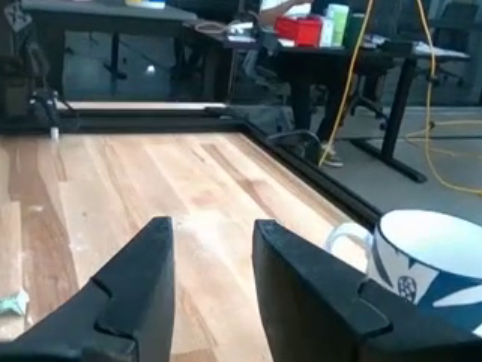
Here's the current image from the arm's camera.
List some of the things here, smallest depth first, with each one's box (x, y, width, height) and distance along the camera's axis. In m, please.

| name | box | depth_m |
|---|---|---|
| red box | [275, 17, 48, 30] | 2.573 |
| black office chair | [410, 2, 69, 85] | 4.140 |

